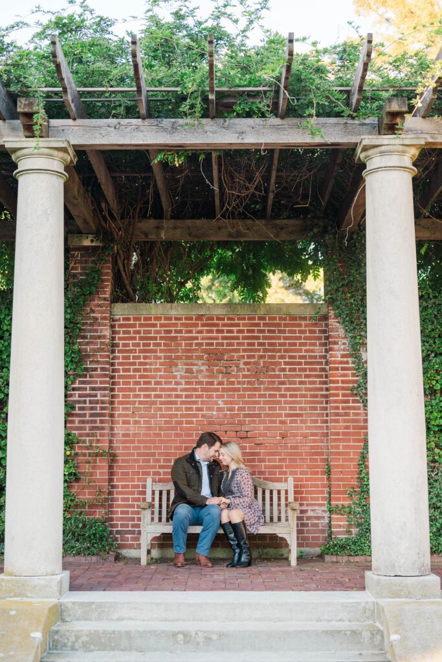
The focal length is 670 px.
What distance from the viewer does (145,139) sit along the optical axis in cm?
560

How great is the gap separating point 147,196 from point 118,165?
93 cm

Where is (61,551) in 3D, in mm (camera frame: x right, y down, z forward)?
(-1244, 1714, 5250)

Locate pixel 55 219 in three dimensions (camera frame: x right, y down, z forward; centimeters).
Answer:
(-135, -91, 550)

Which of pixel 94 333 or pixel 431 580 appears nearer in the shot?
pixel 431 580

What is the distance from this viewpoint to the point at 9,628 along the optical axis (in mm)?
4699

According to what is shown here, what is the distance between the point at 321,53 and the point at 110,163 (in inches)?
103

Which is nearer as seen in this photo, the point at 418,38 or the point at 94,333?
the point at 418,38

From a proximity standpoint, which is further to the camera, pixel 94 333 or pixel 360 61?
pixel 94 333

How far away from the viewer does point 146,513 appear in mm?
7000

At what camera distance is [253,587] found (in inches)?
226

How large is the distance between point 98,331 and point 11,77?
123 inches

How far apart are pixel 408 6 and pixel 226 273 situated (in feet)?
23.4

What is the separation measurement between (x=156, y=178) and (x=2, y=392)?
3035 mm

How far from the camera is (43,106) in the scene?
17.8ft

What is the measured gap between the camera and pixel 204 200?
26.2ft

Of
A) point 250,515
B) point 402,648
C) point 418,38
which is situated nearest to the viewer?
point 402,648

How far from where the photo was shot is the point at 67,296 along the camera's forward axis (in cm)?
787

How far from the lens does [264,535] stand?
24.7ft

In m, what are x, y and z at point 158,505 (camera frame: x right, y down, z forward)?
(-0.68, 1.92, 7.40)

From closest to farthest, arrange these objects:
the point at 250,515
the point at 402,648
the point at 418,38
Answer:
1. the point at 402,648
2. the point at 418,38
3. the point at 250,515

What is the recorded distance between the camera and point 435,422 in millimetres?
7547

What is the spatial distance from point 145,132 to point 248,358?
3171mm
